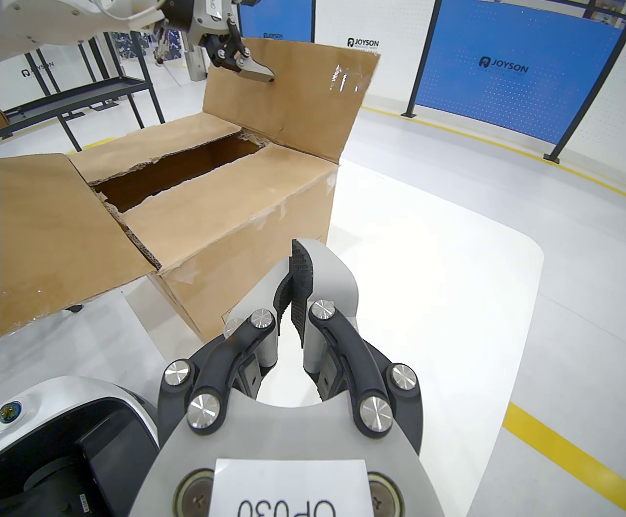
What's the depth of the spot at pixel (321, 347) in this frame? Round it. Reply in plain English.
Roughly 9 cm from the viewpoint.

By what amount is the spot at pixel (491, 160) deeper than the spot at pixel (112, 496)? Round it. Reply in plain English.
The spot at pixel (491, 160) is 141 cm farther back.

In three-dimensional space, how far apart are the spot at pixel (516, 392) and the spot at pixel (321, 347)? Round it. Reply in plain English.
That's roughly 113 cm.

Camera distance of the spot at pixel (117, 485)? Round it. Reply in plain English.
Somewhere near 48 cm.

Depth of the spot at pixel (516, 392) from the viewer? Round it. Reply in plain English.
Looks like 76 cm.

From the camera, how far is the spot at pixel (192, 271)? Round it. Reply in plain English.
The spot at pixel (192, 271) sits about 21 cm away.

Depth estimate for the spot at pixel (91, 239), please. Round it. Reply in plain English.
Close to 19 cm.

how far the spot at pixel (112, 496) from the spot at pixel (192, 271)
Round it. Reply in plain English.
Approximately 63 cm.

